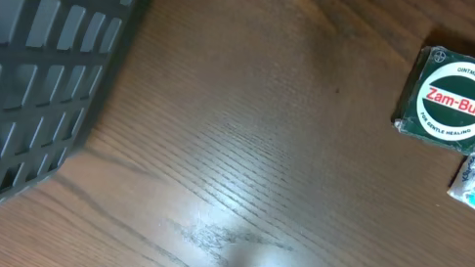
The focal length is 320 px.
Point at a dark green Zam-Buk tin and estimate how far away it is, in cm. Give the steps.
Location: (458, 86)
Edges: (439, 144), (469, 57)
Apparent span = √((469 - 439)² + (144 - 57)²) = 92 px
Actual span ≈ 6.3 cm
Depth = focal length × actual span / apparent span = 320 × 6.3 / 92 = 21.9 cm
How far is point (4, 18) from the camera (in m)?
0.134
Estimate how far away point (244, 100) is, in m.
0.273
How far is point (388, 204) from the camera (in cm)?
27.9
